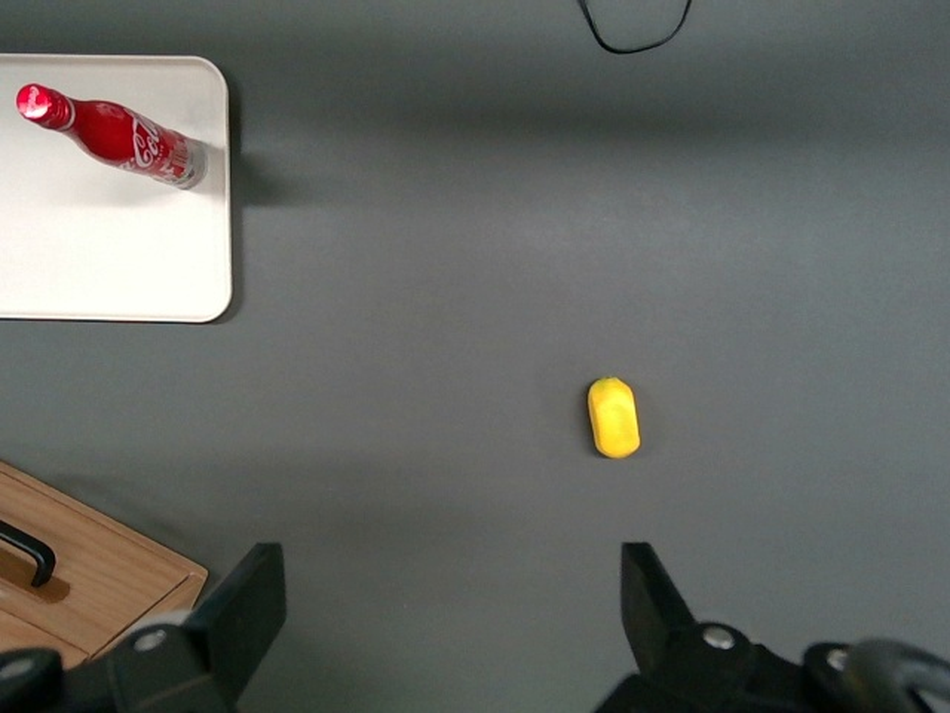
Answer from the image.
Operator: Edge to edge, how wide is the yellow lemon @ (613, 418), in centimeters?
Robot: Somewhere near 4.9 cm.
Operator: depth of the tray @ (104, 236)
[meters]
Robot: About 0.599 m from the camera.
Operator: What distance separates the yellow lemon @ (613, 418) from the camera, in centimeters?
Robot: Looks like 55.4 cm.
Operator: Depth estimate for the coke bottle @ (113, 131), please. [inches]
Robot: The camera is 18.0 in from the coke bottle @ (113, 131).
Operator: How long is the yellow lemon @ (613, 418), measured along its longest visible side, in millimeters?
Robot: Approximately 81 mm.
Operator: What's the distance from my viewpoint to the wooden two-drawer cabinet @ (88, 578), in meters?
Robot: The camera is 0.535 m from the wooden two-drawer cabinet @ (88, 578).
